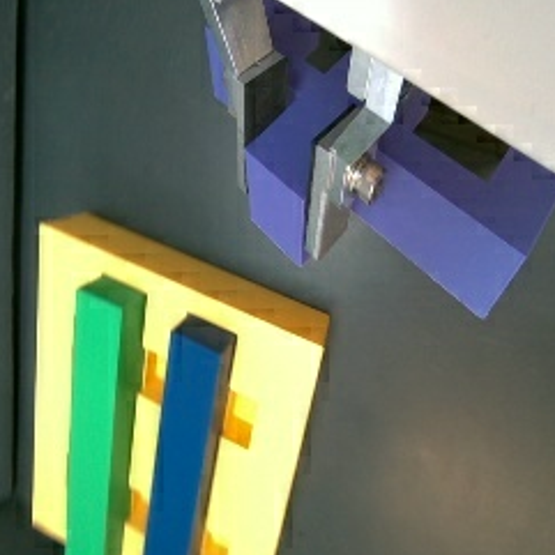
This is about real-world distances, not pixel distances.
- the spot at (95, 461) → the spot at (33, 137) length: 0.23 meters.
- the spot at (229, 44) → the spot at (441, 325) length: 0.23 meters.
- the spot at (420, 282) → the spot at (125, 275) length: 0.22 meters.
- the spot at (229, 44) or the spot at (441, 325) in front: The spot at (229, 44).
